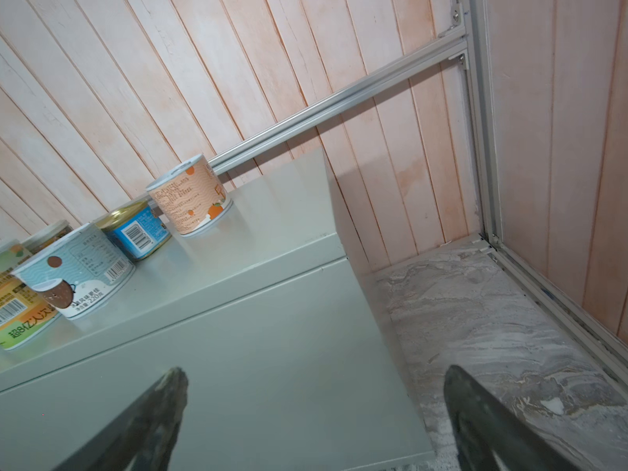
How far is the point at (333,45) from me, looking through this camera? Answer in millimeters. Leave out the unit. 450
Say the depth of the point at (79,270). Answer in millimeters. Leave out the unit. 248
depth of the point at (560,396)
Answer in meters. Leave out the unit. 0.34
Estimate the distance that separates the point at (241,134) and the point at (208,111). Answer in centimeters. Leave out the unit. 7
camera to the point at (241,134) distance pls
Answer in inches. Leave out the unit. 20
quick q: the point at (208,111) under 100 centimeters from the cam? yes
